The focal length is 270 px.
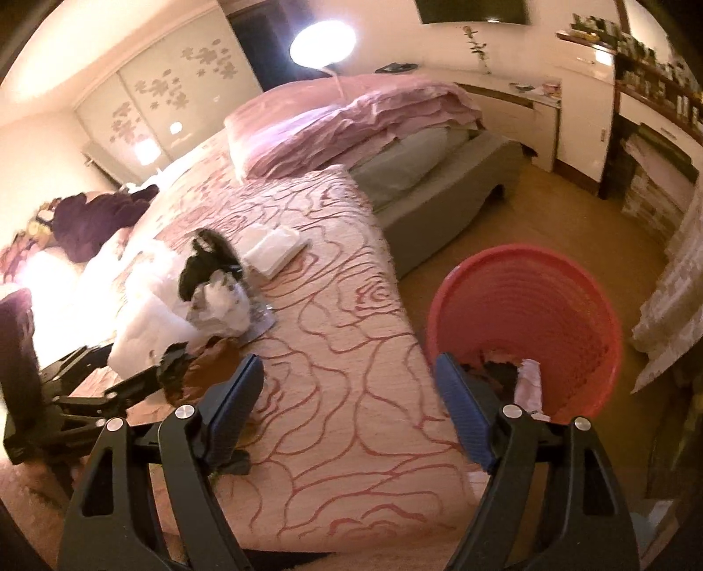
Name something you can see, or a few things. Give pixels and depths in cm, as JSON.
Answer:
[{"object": "red basket", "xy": [527, 308], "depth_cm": 27.9}]

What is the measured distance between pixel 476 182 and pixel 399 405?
933mm

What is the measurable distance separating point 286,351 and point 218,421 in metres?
0.14

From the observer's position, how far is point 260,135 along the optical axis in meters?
0.70

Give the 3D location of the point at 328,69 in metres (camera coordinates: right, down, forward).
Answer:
(-0.074, -0.794, 0.735)

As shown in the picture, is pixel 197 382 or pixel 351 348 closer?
pixel 197 382

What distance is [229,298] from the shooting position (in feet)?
0.66

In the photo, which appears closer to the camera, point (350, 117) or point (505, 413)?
point (505, 413)

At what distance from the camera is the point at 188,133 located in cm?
261.0

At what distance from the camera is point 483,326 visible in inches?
11.71

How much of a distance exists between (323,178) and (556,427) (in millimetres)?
381

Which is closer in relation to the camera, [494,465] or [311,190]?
[494,465]

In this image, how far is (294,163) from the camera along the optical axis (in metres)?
0.66

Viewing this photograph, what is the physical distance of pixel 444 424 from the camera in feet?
0.48

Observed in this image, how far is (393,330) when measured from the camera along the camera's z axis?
0.640 feet

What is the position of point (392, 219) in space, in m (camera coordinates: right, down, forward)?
(0.129, -0.209, 0.786)

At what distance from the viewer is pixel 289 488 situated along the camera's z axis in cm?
14.3

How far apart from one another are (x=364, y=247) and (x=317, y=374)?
128 millimetres
